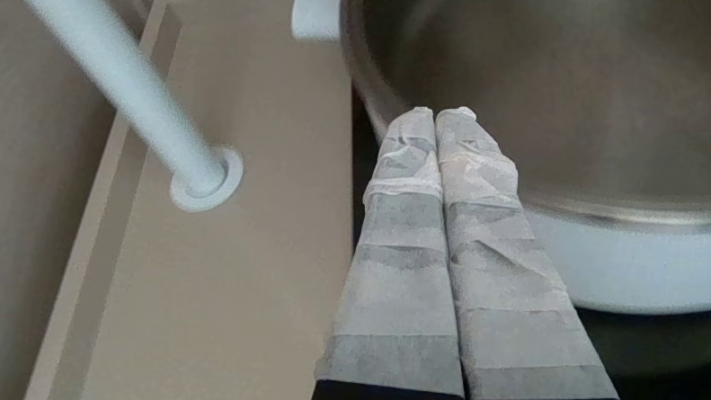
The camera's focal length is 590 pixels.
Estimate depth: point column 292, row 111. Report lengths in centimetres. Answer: I'd say 46.0 cm.
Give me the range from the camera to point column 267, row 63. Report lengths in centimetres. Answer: It's roughly 49.5 cm from the lens.
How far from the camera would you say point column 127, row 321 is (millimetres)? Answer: The depth is 392 mm.
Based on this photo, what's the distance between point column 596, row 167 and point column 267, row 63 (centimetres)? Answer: approx 28.0 cm
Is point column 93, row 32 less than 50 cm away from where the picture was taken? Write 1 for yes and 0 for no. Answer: 1
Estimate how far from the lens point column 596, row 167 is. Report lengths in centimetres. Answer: Somewhere near 35.6 cm.
